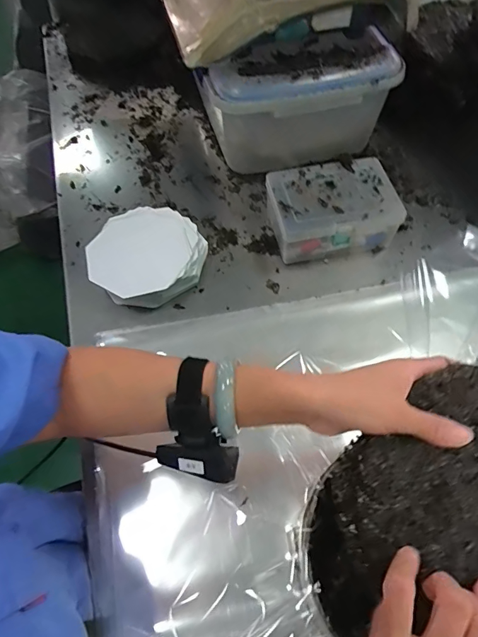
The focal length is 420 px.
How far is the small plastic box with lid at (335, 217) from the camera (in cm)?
64.2
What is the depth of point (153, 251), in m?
0.584
